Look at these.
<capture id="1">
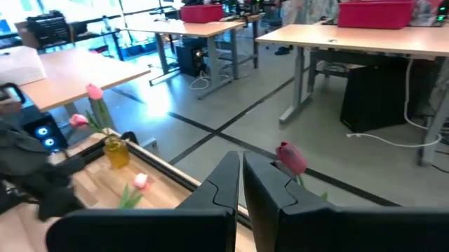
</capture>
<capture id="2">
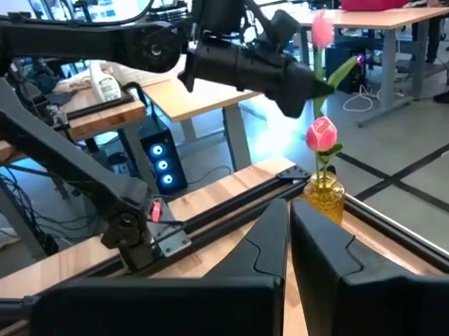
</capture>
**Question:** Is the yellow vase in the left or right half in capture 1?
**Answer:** left

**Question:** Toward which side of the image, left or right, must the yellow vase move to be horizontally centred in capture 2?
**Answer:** left

